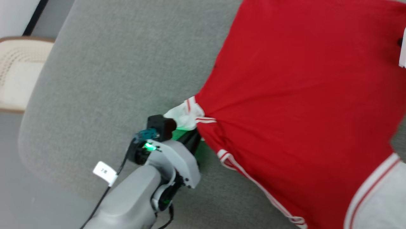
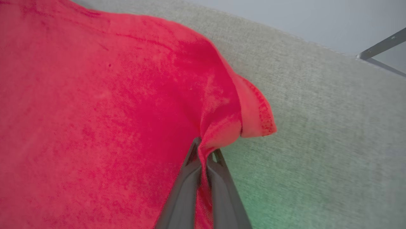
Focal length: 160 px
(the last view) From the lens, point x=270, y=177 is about 10cm away.
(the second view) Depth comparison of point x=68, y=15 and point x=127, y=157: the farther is point x=68, y=15.
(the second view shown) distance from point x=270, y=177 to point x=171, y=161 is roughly 7cm
